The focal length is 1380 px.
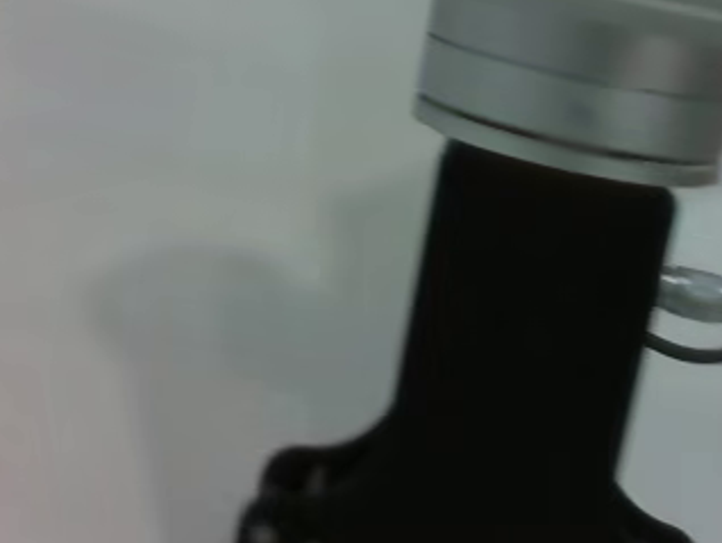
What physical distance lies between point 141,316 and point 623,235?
0.701 feet

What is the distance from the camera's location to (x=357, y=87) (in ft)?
1.80

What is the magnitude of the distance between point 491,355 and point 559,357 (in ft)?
0.04

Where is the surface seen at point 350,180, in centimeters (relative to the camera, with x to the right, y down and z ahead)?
(-0.4, -3.3, 49.5)

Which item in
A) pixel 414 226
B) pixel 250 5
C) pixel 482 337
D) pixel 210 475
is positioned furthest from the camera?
pixel 250 5

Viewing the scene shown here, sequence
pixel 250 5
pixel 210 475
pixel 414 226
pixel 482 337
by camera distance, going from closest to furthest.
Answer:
pixel 482 337 < pixel 210 475 < pixel 414 226 < pixel 250 5

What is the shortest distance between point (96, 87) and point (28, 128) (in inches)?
1.50

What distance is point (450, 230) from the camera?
0.824 feet

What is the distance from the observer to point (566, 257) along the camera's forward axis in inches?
9.63

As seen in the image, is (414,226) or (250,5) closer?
(414,226)

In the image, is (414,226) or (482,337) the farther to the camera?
(414,226)

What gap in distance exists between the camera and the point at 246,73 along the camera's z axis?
1.794 feet

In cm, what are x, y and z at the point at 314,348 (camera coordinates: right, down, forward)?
(-1.4, 2.3, 42.1)

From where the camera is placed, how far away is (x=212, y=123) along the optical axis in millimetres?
515

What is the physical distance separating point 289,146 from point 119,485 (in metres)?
0.17

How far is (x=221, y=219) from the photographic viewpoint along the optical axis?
0.47 metres

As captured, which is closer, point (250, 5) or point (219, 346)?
point (219, 346)

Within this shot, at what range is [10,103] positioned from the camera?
0.51 meters

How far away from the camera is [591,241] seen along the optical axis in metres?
0.24

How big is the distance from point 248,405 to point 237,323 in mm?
37

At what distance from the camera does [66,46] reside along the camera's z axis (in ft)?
1.79

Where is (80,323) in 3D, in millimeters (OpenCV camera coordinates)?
(-83, 15, 420)

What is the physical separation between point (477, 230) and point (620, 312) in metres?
0.03
